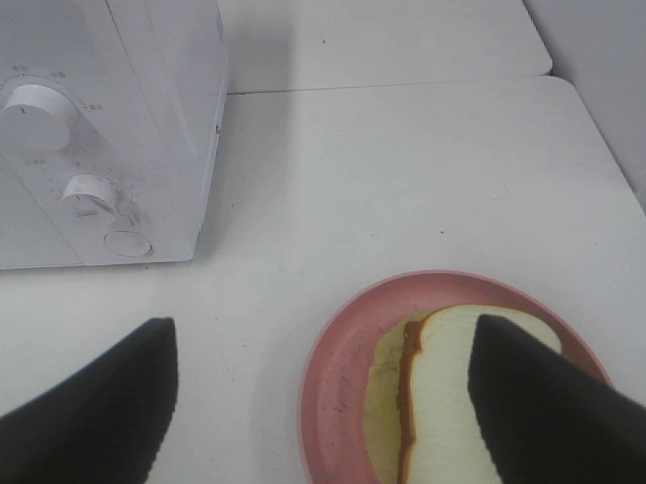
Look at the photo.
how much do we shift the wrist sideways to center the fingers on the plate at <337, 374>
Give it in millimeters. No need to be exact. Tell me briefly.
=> Close to 15 mm to the right.
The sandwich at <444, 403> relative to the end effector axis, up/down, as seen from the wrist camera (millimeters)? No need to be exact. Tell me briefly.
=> Around 141 mm down, I think.
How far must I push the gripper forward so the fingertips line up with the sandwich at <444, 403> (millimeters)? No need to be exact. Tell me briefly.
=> Approx. 147 mm.
